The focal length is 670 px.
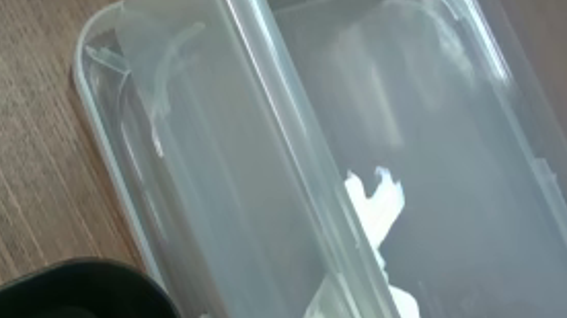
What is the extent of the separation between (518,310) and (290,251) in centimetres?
13.9

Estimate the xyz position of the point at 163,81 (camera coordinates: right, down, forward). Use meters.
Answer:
(-0.041, -0.026, 0.224)

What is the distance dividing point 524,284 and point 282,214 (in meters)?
0.151

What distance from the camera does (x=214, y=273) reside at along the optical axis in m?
0.218

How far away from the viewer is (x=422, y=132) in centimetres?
28.3

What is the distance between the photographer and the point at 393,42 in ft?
0.949

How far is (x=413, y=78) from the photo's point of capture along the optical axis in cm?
28.9

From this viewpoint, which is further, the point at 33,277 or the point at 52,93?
the point at 52,93

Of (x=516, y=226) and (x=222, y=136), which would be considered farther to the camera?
(x=516, y=226)

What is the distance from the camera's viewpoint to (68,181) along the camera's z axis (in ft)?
0.699

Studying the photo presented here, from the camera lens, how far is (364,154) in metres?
0.267

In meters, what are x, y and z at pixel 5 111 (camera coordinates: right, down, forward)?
(-0.092, -0.016, 0.209)

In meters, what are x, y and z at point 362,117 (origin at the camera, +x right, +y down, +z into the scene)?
(0.030, -0.016, 0.271)

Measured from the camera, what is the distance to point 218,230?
0.215 metres

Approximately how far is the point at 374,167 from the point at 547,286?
0.090m

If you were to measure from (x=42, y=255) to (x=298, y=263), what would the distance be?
8.4cm

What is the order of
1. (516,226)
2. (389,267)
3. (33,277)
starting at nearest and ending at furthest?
(33,277)
(389,267)
(516,226)

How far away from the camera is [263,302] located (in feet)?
0.692

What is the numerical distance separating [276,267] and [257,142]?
4.3 cm

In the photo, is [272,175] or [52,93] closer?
[272,175]

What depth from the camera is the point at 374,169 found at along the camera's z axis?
267mm

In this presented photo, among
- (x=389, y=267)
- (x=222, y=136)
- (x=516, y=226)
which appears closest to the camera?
(x=222, y=136)

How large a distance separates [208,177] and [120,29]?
63 millimetres
